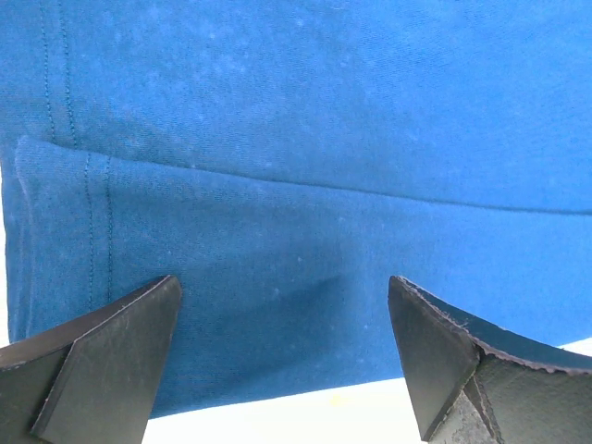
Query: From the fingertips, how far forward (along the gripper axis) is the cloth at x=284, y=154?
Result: 2.1in
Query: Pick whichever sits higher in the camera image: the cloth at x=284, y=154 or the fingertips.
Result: the cloth at x=284, y=154
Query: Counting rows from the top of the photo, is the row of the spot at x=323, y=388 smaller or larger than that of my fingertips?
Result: larger
